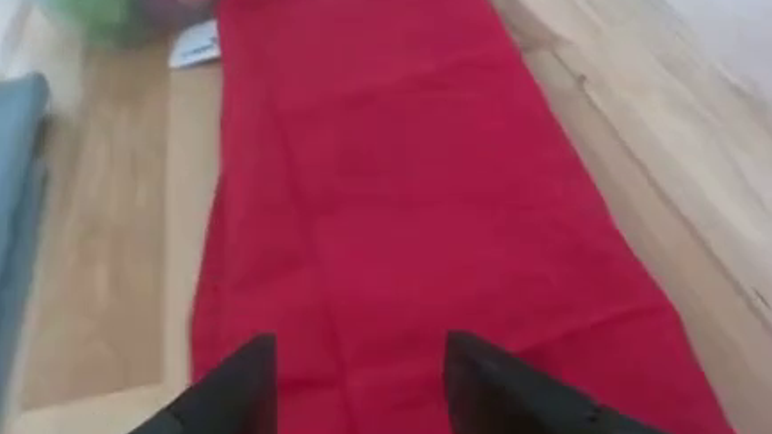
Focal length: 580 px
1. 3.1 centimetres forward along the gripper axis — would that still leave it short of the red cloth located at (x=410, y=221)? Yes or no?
Yes.
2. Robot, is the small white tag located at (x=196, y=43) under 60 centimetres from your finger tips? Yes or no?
Yes.
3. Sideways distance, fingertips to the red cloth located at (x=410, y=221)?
Right by 21 millimetres.
